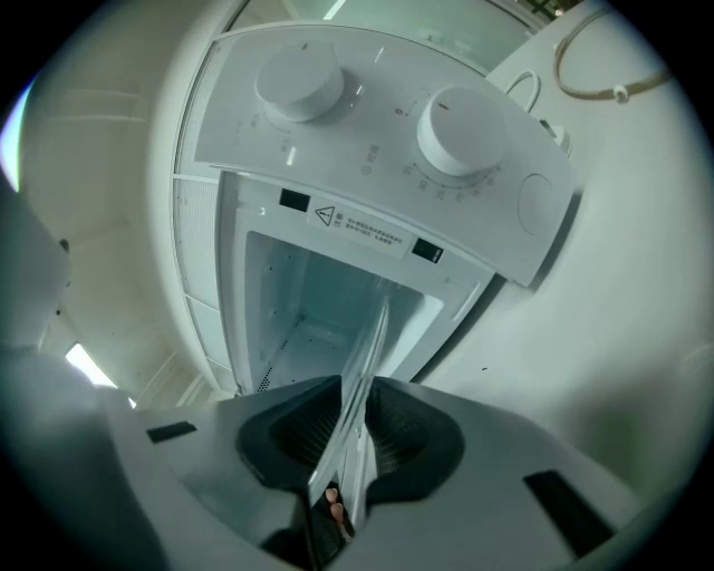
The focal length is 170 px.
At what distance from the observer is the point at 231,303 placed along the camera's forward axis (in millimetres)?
173

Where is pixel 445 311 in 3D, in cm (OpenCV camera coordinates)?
(8.3, 1.7, 14.8)

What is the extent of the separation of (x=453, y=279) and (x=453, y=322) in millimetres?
49

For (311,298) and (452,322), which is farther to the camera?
(311,298)

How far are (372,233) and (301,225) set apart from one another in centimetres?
5.5

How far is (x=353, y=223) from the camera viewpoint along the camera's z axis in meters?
0.116

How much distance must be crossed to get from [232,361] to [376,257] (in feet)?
0.896

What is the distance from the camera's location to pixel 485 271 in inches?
4.79

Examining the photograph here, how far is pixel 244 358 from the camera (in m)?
0.221

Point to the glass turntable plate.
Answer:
[368,354]

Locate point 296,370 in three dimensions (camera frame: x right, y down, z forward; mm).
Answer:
(-140, 176, 351)

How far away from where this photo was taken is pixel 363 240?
122 mm

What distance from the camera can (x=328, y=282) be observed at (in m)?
0.410

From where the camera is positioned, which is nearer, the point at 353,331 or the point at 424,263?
the point at 424,263

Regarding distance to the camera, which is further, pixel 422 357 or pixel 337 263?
pixel 337 263

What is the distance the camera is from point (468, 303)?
0.138m

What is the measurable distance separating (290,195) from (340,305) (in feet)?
1.139

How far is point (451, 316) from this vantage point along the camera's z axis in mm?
149
